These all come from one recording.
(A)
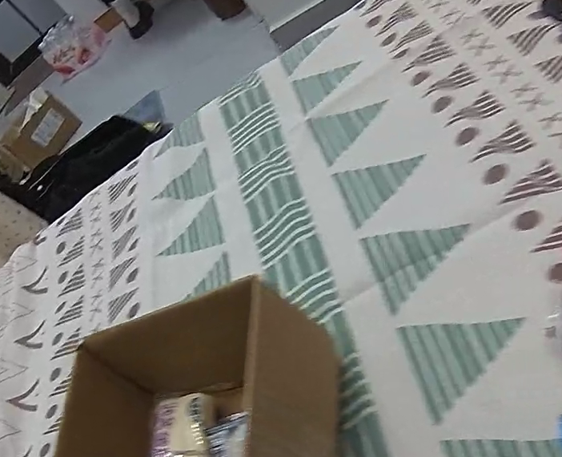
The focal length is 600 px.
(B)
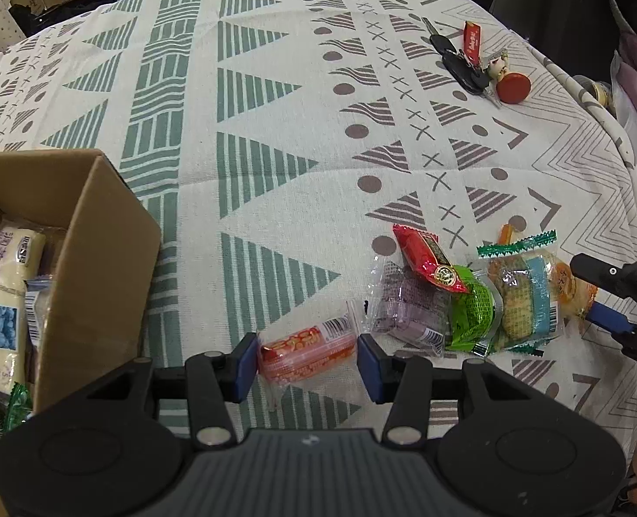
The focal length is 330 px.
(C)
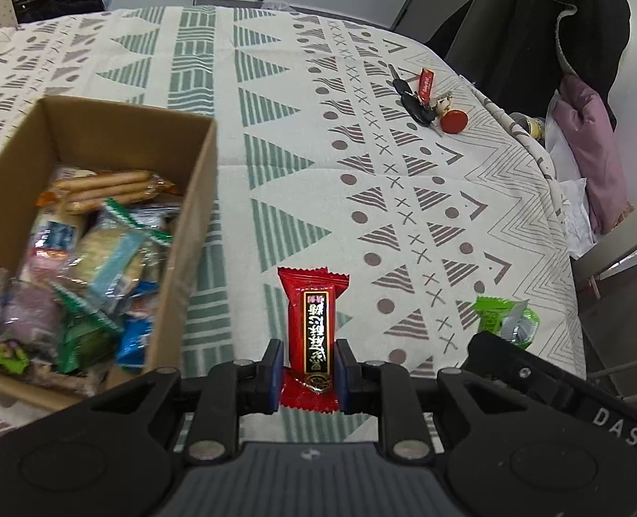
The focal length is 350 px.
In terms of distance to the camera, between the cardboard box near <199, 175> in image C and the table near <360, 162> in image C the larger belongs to the table.
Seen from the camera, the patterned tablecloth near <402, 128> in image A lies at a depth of 480 mm.
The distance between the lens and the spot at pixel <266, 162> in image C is 341 mm.
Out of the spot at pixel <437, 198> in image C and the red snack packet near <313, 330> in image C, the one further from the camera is the spot at pixel <437, 198> in image C.
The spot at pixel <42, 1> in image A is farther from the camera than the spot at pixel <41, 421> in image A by 2421 mm.
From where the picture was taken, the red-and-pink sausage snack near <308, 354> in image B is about 139 mm away.
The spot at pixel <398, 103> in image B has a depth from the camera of 258 mm.
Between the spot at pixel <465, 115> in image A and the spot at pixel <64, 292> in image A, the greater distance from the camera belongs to the spot at pixel <64, 292> in image A.
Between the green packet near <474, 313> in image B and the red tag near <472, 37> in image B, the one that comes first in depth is the green packet.
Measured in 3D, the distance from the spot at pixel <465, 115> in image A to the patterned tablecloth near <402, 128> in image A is 56 mm.
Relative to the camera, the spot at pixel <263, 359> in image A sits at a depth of 290 mm.
